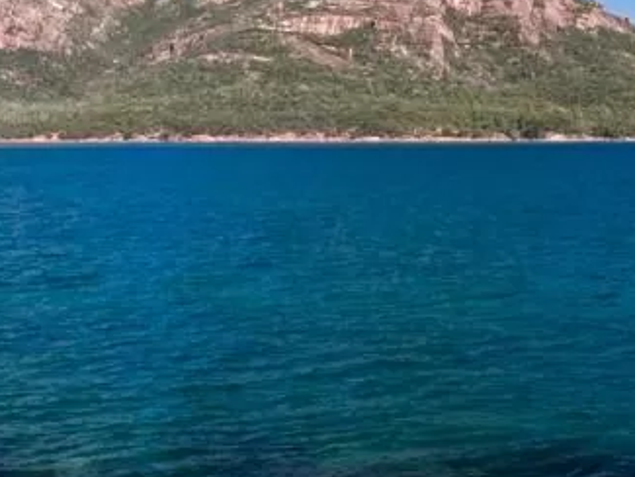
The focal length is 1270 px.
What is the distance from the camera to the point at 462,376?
39081 millimetres

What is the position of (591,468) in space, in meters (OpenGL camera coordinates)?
(5.93, -4.99, -28.23)

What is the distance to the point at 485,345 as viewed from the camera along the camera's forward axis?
1759 inches

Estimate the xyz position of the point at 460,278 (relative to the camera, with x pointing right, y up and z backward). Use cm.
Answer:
(708, -197, -6430)

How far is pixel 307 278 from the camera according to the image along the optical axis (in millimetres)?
63848

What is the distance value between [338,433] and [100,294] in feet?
93.4

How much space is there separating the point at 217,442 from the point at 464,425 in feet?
21.0

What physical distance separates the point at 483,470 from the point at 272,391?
9.86 metres

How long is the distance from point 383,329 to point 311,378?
32.0 feet

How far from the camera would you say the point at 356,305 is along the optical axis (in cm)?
5409

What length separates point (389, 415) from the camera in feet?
111

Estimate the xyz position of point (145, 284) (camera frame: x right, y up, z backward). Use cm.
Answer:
(-836, -218, -6121)

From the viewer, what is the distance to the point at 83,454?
29.3 meters

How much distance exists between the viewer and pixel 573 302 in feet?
181

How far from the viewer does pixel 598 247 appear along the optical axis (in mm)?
78676

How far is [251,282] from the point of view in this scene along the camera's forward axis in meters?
62.0
